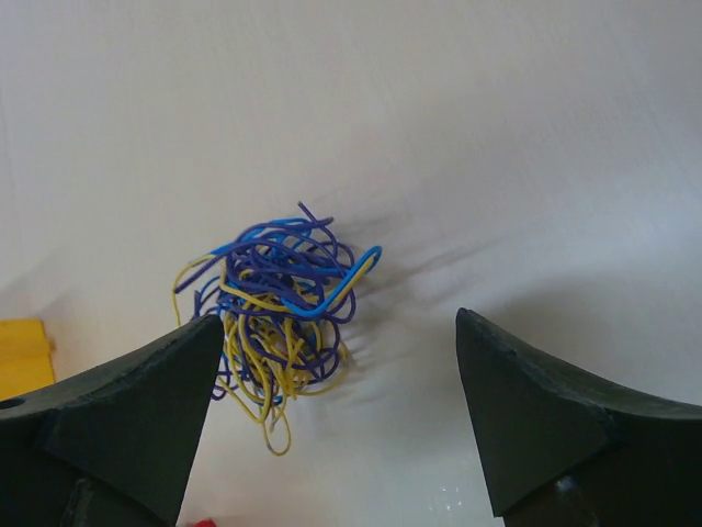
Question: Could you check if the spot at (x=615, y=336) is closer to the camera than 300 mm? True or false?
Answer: true

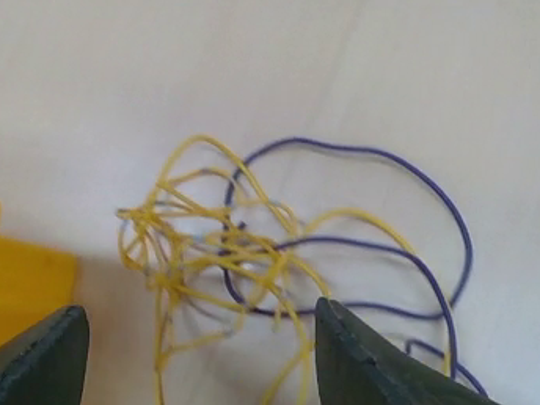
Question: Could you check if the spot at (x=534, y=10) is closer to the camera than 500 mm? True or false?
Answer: true

